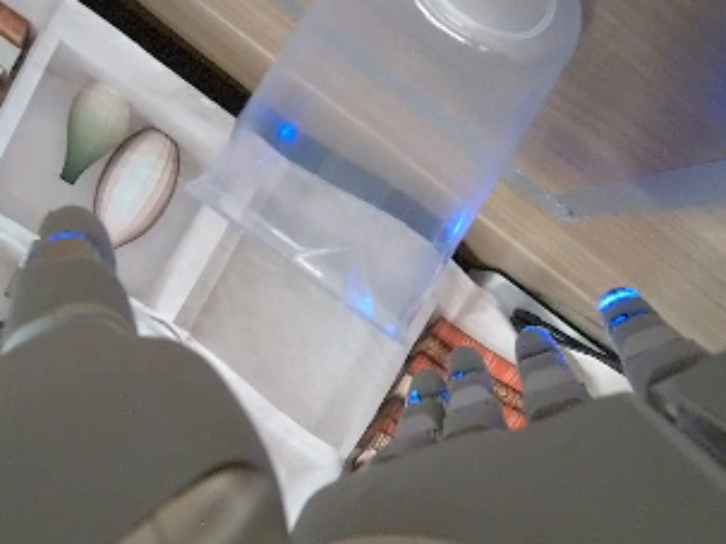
the spot at pixel column 109, row 80 or the spot at pixel column 540, row 207 nearer camera	the spot at pixel column 540, row 207
distance the spot at pixel column 228, row 252 to the spot at pixel column 367, row 341	6 inches
farther from lens, the spot at pixel column 705, row 118 or the spot at pixel column 39, row 15	the spot at pixel column 39, row 15
straight-line distance the spot at pixel column 513, row 319 to the spot at pixel column 540, row 207	8 inches
the spot at pixel column 228, row 252 z distance from camera	19 inches
sensor-to-spot at pixel column 513, row 319 distance	19 inches
the spot at pixel column 367, row 341 range from camera	18 inches
